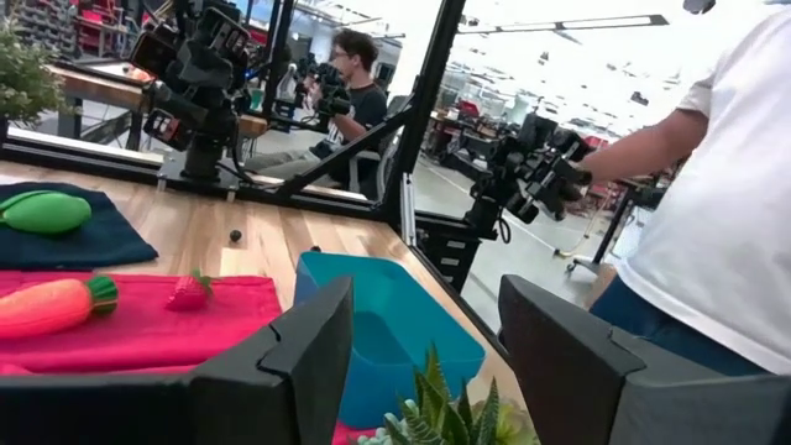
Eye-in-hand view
What's the remaining forward stroke to the strawberry at [190, 296] (cm)? Digits only.
24.3
What's the remaining forward stroke to the carrot at [51, 307] (cm)? Digits only.
16.6
What's the remaining forward stroke to the red cloth at [150, 339] (cm)? Digits only.
18.3
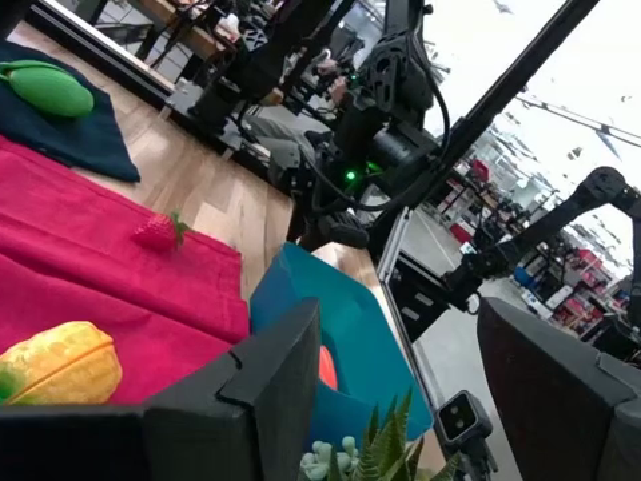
What's the remaining forward stroke to the strawberry at [159, 234] (cm)? Digits only.
26.7
What's the remaining forward stroke to the red cloth at [43, 266] (cm)? Digits only.
16.4
